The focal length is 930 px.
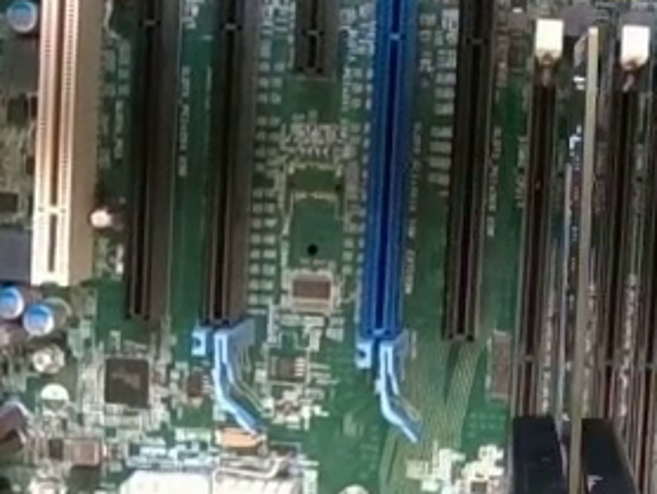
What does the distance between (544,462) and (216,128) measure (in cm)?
13.6

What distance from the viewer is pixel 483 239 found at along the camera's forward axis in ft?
0.777

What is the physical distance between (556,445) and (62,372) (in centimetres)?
16.1

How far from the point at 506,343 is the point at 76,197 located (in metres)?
0.114

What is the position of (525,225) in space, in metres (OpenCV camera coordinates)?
(0.050, -0.005, 0.234)

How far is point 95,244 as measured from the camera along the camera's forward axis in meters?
0.256

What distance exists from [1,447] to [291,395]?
7.6 centimetres

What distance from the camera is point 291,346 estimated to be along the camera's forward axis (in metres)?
0.251

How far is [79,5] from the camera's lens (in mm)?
236

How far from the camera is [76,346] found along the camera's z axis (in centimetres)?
26.2

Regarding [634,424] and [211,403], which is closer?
[634,424]

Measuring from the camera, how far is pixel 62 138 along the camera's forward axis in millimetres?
240

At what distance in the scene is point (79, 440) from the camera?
26.3 centimetres

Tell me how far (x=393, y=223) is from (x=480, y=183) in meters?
0.024

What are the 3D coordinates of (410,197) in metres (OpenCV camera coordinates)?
(0.022, -0.013, 0.241)

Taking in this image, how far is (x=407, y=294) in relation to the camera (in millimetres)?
244

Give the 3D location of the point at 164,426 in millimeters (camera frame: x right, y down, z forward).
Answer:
(-42, 47, 260)

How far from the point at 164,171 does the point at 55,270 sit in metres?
0.035

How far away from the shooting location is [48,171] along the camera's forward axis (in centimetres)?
24.2
